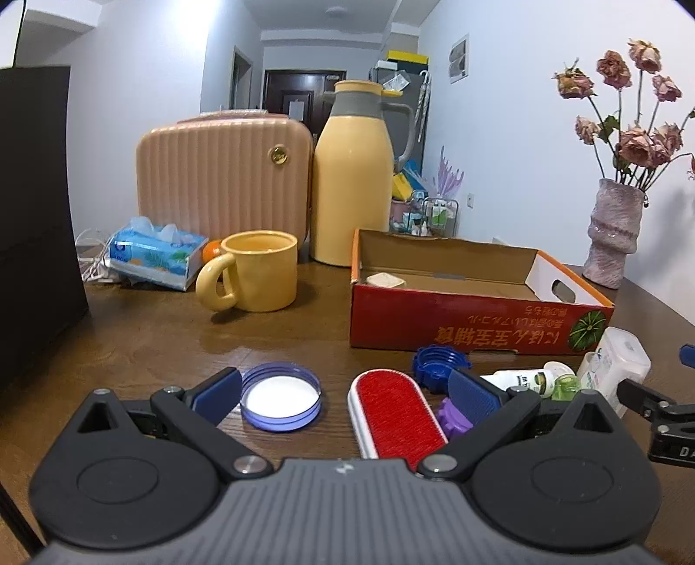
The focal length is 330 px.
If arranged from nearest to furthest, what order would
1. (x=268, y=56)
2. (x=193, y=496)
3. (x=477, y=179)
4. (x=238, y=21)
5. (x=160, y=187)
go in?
1. (x=193, y=496)
2. (x=160, y=187)
3. (x=477, y=179)
4. (x=238, y=21)
5. (x=268, y=56)

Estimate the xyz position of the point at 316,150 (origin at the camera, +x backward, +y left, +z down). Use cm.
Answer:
(-50.3, 5.0, -23.2)

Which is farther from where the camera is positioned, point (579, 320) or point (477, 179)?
point (477, 179)

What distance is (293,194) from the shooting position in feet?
1.609

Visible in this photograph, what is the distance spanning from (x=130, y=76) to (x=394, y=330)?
3.209 meters

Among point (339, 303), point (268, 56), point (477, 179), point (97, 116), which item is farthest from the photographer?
point (268, 56)

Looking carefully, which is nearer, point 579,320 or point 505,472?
point 505,472

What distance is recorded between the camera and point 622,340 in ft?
0.684

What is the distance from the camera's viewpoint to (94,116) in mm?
2029

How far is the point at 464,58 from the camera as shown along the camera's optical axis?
67.55 inches

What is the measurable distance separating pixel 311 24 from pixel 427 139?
2474 mm

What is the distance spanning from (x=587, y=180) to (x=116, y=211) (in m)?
3.420

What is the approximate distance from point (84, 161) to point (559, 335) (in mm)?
3595

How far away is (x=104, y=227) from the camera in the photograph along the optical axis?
2.480 meters

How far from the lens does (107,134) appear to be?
212.9 cm

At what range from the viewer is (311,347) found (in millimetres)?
330

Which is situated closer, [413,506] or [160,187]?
[413,506]

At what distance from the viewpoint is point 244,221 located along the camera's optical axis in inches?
19.74

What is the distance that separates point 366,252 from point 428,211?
1629 millimetres

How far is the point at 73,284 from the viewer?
1.000 feet

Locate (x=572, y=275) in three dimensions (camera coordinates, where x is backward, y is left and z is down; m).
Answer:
(-0.397, -0.335, -0.021)

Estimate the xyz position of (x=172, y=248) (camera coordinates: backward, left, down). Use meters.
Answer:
(-0.399, 0.238, -0.057)

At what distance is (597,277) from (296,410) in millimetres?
717
